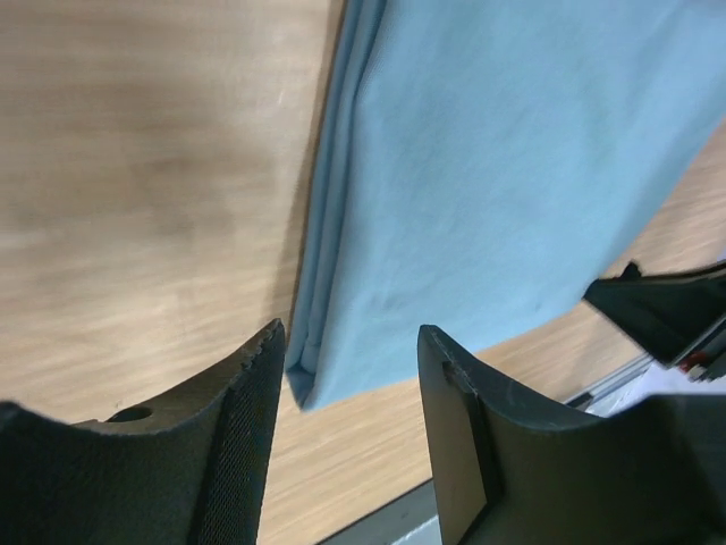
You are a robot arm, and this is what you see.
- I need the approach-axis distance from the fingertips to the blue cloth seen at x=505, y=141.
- Looks like 8.6cm.
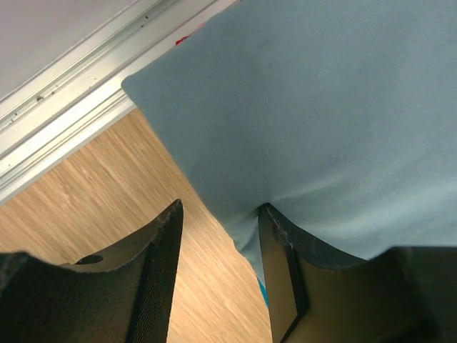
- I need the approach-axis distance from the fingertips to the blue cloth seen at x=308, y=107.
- Looks like 4.2cm.
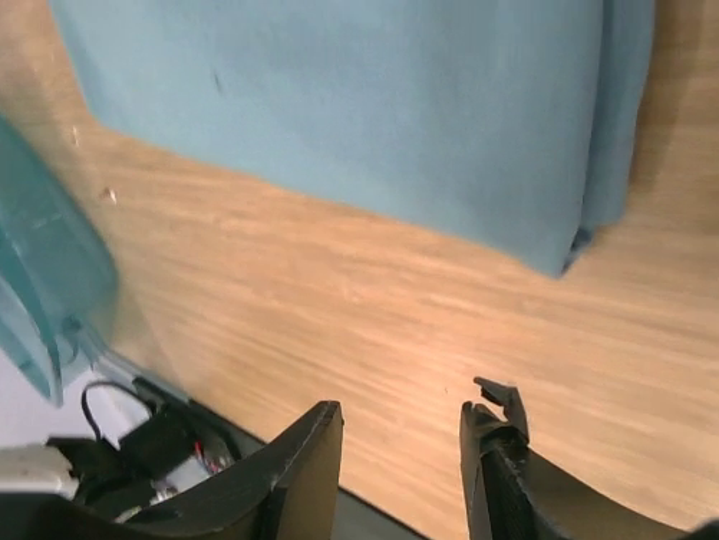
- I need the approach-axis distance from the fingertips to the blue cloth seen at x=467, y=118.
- Looks like 5.9cm.
